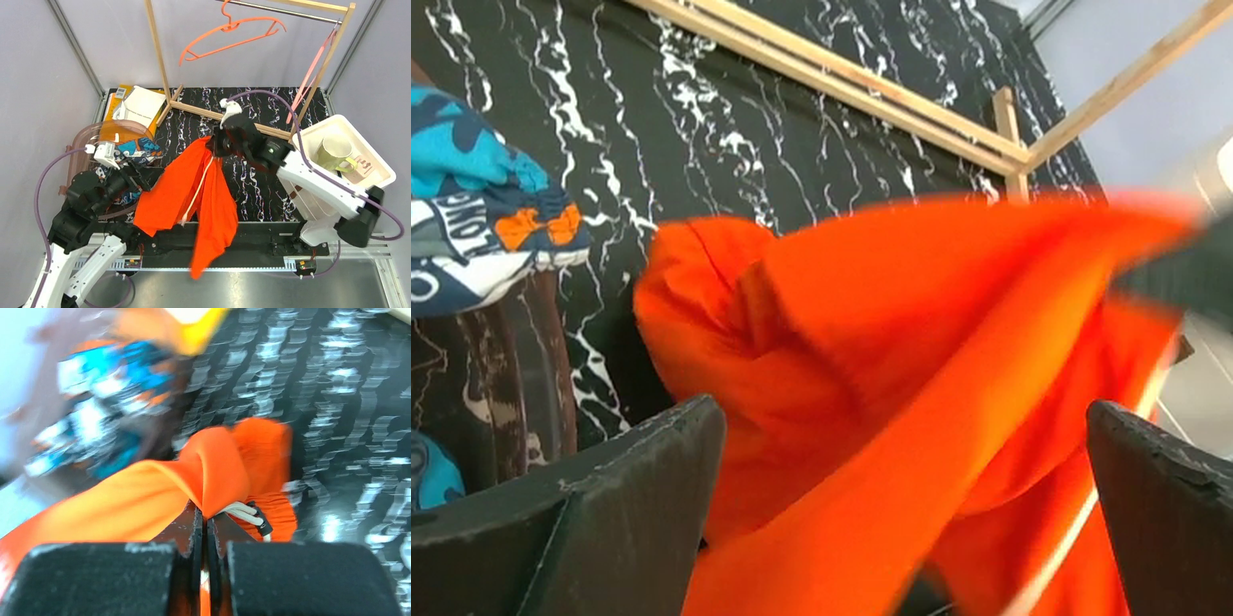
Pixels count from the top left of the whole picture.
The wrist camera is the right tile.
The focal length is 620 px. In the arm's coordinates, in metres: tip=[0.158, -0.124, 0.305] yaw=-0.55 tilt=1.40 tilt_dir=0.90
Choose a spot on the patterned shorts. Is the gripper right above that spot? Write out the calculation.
Patterned shorts: at (467, 207)
Spot straight below the gripper: (620, 555)
Gap right in the picture ≈ -0.115 m
Gap up in the picture ≈ 0.104 m
Picture right, in the arm's axes = (cos(yaw), sin(yaw)) = (cos(-0.55), sin(-0.55)) = (0.853, -0.523)
Picture up, in the arm's axes = (-sin(yaw), cos(yaw)) = (0.523, 0.853)
Move = gap right · picture right + gap up · picture up = -0.115 · (0.853, -0.523) + 0.104 · (0.523, 0.853) = (-0.044, 0.149) m
Target = tip + move = (0.158, -0.124) + (-0.044, 0.149) = (0.114, 0.025) m
Length of the move = √((-0.044)² + 0.149²) = 0.155 m
Lined up (within 0.02 m)? 0.155 ≥ 0.02, so no
